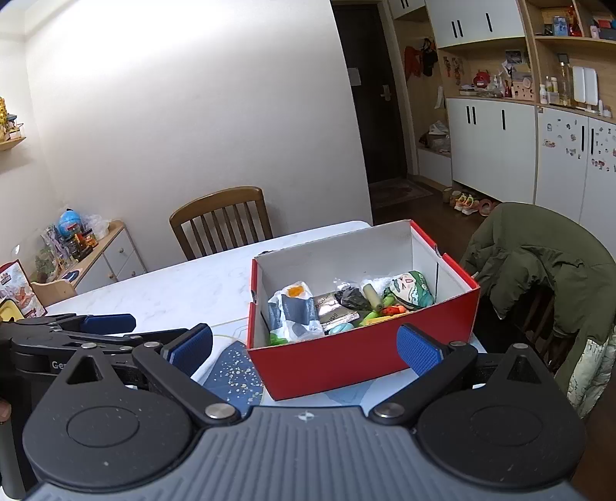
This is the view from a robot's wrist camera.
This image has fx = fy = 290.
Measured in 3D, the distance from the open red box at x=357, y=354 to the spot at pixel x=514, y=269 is 550 millimeters.
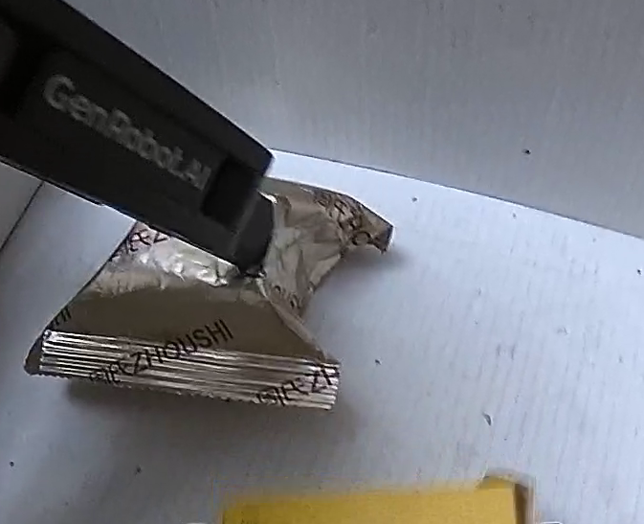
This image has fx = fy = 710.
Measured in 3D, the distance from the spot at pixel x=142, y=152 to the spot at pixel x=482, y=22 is 131 millimeters.
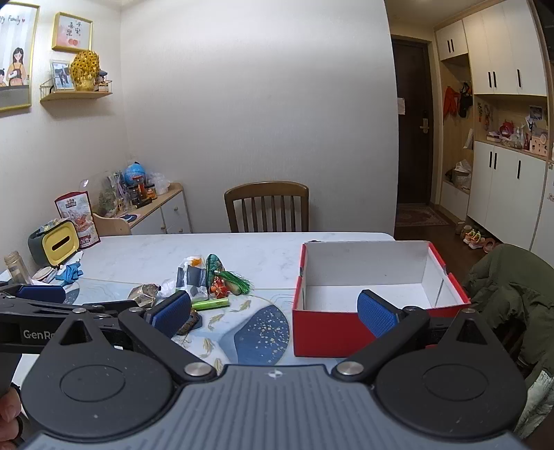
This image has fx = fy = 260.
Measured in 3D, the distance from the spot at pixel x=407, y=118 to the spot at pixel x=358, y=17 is 1890 millimeters.
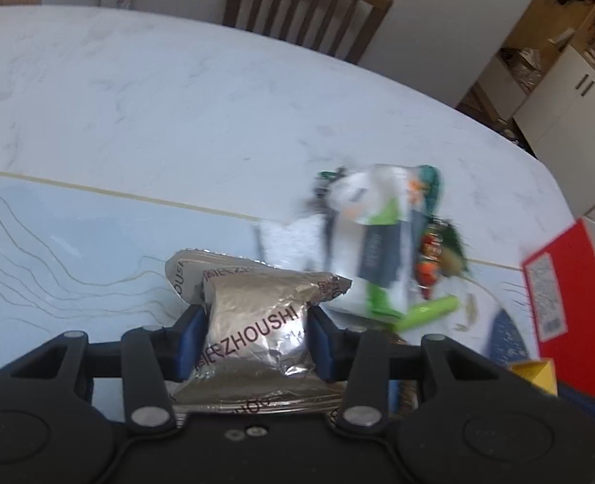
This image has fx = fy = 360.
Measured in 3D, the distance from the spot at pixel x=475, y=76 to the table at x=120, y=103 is 1347 millimeters.
